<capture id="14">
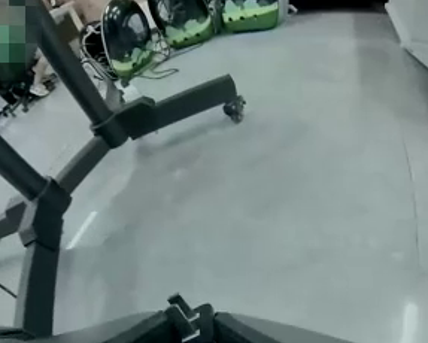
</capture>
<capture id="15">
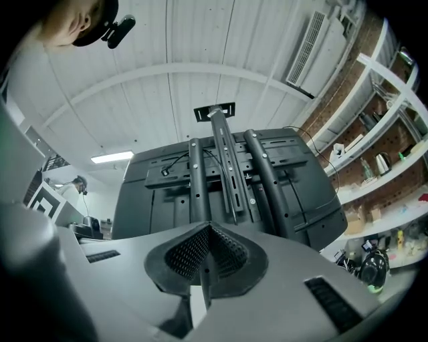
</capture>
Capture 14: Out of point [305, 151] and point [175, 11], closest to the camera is point [305, 151].
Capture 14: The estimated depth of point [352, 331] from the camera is 203 mm.
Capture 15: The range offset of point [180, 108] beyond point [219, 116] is 1024 mm.
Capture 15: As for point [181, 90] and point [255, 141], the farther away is point [181, 90].
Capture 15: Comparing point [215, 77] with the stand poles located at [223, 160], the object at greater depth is point [215, 77].
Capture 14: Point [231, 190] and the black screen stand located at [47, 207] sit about 330 mm from each other.
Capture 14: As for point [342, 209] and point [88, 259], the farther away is point [88, 259].
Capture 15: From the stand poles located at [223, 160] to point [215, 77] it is 1532 mm.
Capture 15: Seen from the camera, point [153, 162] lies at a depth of 414 mm.
